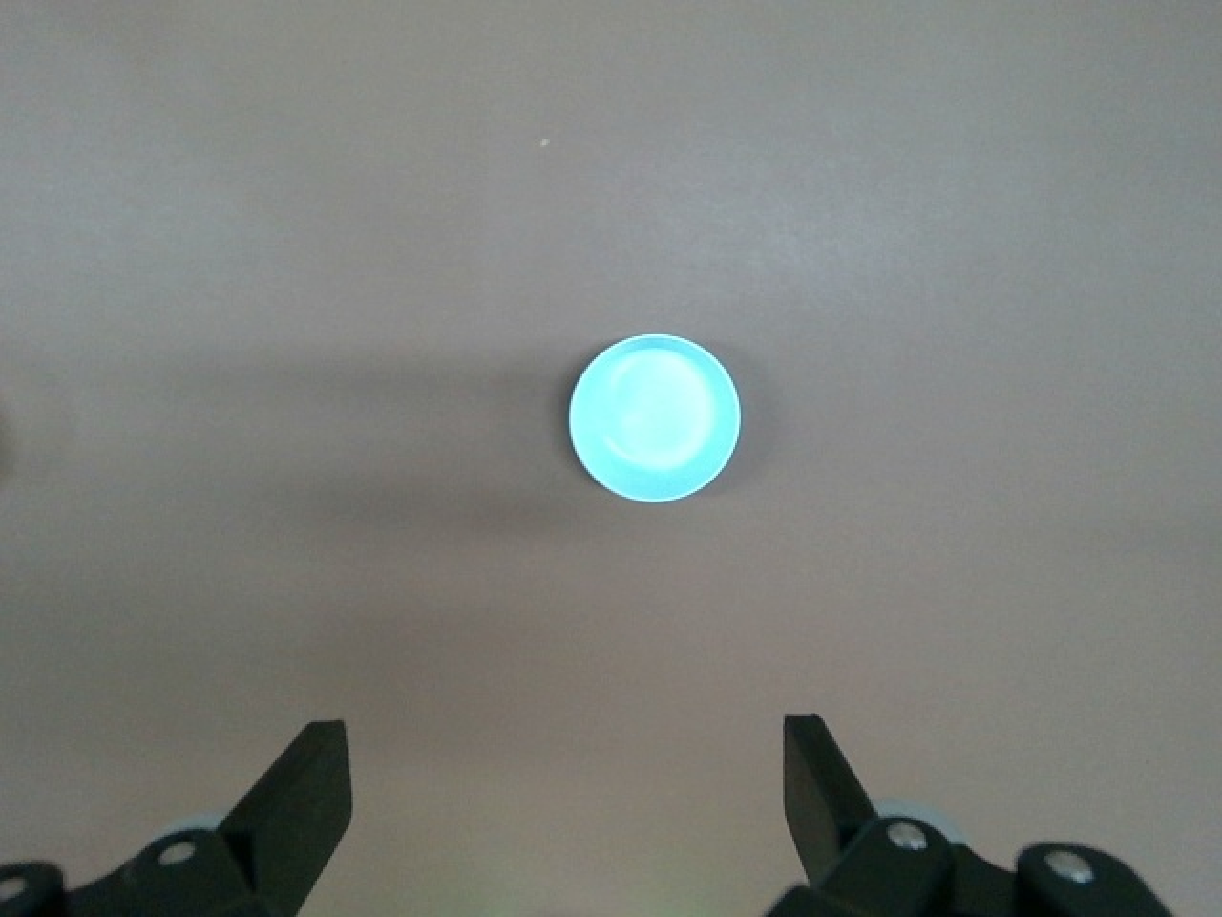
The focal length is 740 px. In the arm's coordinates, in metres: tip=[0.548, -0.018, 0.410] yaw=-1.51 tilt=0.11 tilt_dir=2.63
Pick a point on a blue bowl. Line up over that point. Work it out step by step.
Blue bowl: at (655, 415)
Where the gripper would land: (628, 429)
Gap right in the picture ≈ 0.022 m
Gap up in the picture ≈ 0.010 m
Picture right, in the arm's axes = (cos(yaw), sin(yaw)) = (cos(-1.51), sin(-1.51)) = (0.061, -0.998)
Picture up, in the arm's axes = (-sin(yaw), cos(yaw)) = (0.998, 0.061)
Move = gap right × picture right + gap up × picture up = 0.022 × (0.061, -0.998) + 0.010 × (0.998, 0.061) = (0.011, -0.021) m
Target = tip + move = (0.548, -0.018) + (0.011, -0.021) = (0.559, -0.039) m
Length of the move = √(0.011² + (-0.021)²) = 0.024 m
Already lined up (within 0.02 m)? 0.024 ≥ 0.02, so no
